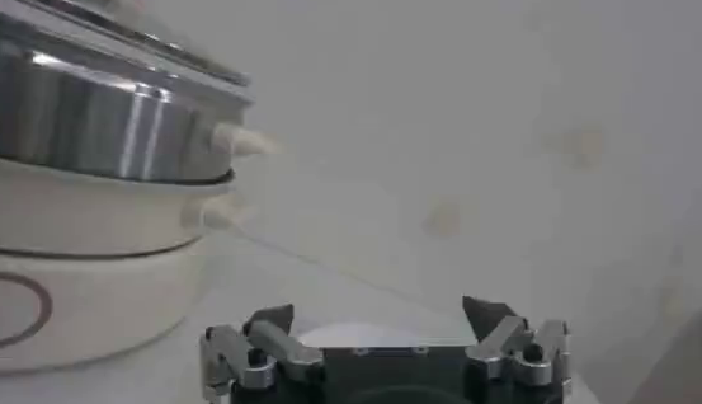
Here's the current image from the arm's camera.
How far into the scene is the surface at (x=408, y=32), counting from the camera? 60.9 cm
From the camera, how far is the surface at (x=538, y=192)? 62.5 cm
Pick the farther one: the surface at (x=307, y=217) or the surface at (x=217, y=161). the surface at (x=307, y=217)
